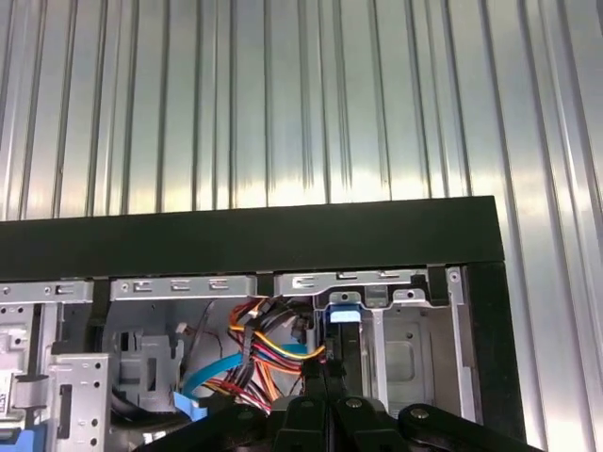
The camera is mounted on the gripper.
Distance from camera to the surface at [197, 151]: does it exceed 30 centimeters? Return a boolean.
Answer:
true
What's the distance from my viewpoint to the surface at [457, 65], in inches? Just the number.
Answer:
15.8
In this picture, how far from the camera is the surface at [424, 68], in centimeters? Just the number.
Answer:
40.4
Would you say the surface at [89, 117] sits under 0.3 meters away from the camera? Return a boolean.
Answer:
false
